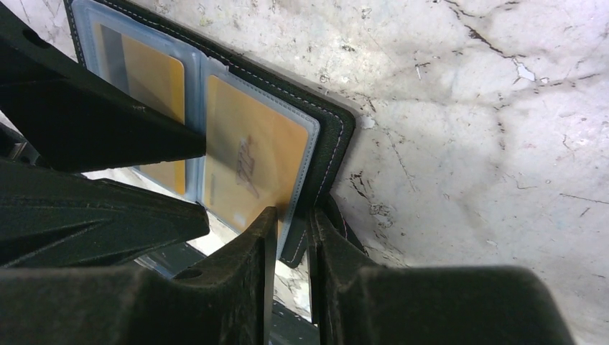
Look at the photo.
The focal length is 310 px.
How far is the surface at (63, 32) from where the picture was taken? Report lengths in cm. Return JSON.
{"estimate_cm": 17.9}
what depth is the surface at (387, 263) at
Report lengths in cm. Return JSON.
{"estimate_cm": 14.9}
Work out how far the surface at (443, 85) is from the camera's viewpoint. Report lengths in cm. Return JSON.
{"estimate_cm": 9.9}
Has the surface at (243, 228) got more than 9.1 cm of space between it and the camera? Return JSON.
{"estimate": true}
